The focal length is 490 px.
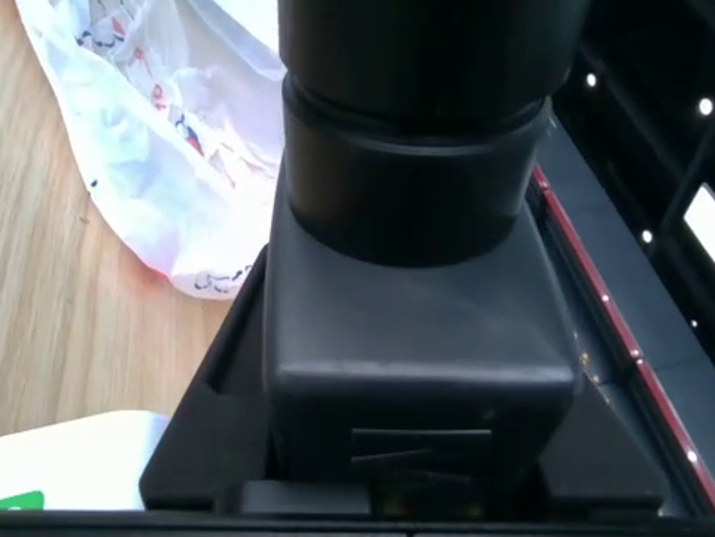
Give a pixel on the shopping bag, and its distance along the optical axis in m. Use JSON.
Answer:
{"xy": [155, 134], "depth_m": 0.228}

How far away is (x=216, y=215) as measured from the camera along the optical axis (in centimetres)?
25.9

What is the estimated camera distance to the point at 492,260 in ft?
0.234

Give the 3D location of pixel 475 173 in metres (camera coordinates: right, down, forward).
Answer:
(0.015, -0.012, 0.061)

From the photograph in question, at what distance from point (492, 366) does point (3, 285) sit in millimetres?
174

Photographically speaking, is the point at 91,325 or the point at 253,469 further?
the point at 91,325

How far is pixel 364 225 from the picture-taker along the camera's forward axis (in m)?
0.066

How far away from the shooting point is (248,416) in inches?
2.97

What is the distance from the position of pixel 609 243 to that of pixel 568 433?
2416mm

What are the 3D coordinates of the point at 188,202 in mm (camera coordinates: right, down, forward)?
(-85, -33, 243)

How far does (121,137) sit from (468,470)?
207mm

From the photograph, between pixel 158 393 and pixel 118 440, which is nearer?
pixel 118 440

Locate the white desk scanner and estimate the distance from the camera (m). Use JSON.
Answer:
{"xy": [45, 470], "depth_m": 0.109}

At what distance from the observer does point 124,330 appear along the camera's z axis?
21.8 centimetres

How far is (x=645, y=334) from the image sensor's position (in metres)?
1.983

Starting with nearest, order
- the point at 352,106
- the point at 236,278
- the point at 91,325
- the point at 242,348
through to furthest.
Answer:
the point at 352,106 → the point at 242,348 → the point at 91,325 → the point at 236,278

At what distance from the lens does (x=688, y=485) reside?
1.722 meters

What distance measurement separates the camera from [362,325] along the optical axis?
62 mm
